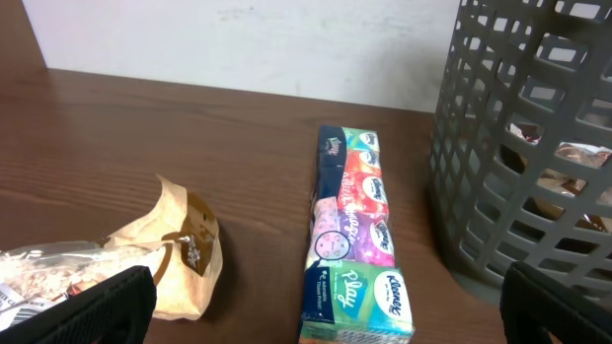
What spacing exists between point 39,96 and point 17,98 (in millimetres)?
29

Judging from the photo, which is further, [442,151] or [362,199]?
[442,151]

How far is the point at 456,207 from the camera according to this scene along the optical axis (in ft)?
0.923

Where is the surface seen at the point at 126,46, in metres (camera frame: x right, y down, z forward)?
(-0.336, -0.235, 0.597)

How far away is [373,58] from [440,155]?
0.291m

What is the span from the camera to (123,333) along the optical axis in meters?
0.083

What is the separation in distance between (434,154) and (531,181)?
17.8 centimetres

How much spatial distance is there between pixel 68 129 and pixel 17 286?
0.322 metres

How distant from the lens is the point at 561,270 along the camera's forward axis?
23.4 cm

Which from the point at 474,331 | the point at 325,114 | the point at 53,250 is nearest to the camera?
the point at 53,250

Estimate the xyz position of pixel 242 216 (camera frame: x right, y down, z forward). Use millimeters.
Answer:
(-68, 48, 344)

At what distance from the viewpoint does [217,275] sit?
253 mm

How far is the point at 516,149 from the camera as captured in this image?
0.196m

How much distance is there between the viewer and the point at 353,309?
20.4 cm

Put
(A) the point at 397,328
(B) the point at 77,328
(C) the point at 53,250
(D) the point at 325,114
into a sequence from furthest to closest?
1. (D) the point at 325,114
2. (C) the point at 53,250
3. (A) the point at 397,328
4. (B) the point at 77,328

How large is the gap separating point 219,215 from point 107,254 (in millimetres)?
121

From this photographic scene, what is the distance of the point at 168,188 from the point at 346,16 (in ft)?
1.358

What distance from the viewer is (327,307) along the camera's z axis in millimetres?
205

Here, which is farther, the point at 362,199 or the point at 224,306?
the point at 362,199

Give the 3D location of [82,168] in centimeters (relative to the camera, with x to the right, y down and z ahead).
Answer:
(-27.1, -0.5, 38.5)

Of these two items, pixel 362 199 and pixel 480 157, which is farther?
pixel 362 199

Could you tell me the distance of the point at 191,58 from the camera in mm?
599

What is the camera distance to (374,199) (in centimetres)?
28.8
